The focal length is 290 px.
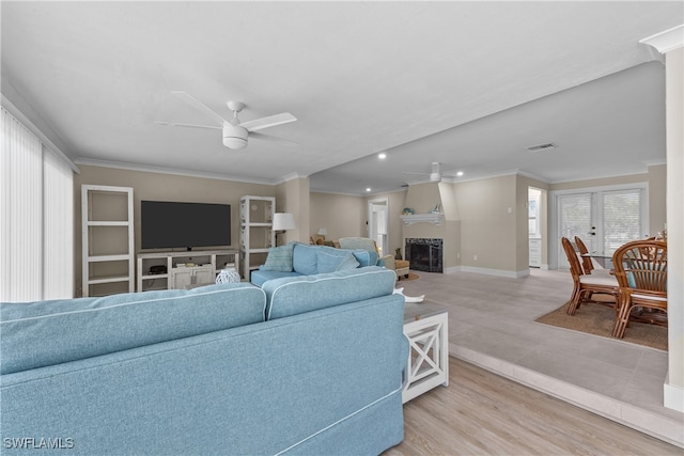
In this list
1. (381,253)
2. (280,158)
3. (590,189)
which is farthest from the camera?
(381,253)

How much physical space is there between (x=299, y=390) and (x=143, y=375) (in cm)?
57

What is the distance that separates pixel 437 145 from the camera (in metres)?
4.34

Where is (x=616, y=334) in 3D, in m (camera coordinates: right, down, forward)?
(2.63, 1.03, 2.77)

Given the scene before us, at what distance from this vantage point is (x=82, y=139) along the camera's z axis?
362 cm

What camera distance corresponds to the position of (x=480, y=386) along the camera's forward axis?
2.12 m

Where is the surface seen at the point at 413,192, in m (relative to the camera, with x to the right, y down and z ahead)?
(1.90, -0.94, 7.68)

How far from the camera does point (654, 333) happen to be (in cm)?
285

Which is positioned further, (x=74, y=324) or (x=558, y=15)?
(x=558, y=15)

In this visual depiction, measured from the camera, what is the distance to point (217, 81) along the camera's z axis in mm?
2221

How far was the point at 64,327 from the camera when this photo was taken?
2.67 ft

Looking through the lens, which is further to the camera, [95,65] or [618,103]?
[618,103]

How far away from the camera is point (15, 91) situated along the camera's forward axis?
2.34 metres

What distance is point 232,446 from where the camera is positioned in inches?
40.2

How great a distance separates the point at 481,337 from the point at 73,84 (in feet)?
13.6

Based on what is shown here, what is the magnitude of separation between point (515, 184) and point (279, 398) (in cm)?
662

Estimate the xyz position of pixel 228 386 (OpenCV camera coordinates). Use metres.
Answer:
(-0.39, 0.55, 1.00)

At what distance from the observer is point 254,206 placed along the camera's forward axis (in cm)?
621

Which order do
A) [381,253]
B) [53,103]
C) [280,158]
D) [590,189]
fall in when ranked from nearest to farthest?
[53,103] → [280,158] → [590,189] → [381,253]

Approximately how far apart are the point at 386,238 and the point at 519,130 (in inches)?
238

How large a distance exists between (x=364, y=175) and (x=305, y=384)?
595 cm

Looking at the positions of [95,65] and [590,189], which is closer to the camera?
[95,65]

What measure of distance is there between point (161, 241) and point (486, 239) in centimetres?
683
